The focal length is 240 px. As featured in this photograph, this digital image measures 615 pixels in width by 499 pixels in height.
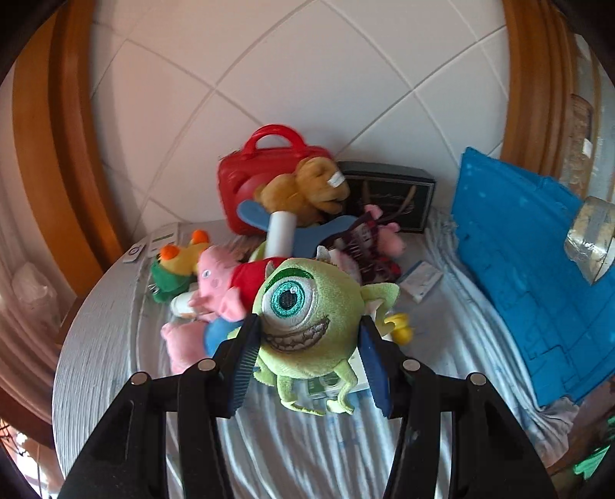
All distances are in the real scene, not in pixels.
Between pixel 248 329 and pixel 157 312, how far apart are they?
0.482 m

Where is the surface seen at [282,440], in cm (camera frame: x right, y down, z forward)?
(-3.6, 26.5, 27.2)

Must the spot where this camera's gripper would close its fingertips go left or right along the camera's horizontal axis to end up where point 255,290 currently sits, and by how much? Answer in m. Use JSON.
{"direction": "left", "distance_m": 0.073}

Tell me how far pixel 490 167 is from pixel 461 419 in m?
0.515

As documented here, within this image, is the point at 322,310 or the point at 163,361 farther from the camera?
the point at 163,361

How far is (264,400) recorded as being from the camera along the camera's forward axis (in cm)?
32.4

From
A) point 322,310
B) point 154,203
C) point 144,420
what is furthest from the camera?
point 154,203

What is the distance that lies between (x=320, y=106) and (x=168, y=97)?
18.12 inches

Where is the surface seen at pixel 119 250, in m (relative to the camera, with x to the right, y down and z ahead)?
(-0.676, -0.035, 0.656)

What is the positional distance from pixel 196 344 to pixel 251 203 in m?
0.301

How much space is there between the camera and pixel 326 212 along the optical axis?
0.489m

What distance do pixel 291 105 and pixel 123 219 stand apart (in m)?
0.722

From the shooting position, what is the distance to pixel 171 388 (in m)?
0.064

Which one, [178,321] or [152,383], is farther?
[178,321]

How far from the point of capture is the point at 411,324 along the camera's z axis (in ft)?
1.415

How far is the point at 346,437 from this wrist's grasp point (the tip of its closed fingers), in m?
0.275

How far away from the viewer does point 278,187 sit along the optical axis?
456 mm

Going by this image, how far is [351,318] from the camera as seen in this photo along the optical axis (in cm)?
11.3

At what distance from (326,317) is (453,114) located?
35.21 inches

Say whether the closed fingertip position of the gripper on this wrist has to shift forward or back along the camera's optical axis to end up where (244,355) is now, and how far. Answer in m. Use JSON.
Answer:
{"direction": "back", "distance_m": 0.044}

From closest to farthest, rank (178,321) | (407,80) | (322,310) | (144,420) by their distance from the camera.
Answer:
1. (144,420)
2. (322,310)
3. (178,321)
4. (407,80)

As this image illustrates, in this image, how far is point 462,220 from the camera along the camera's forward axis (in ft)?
1.634

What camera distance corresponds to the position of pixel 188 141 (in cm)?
58.7

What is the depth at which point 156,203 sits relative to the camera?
0.686m

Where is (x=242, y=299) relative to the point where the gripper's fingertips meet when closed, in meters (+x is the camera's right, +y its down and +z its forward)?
(-0.092, 0.022, 0.199)

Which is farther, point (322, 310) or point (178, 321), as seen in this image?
point (178, 321)

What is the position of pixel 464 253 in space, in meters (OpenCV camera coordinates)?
(0.414, -0.018, 0.519)
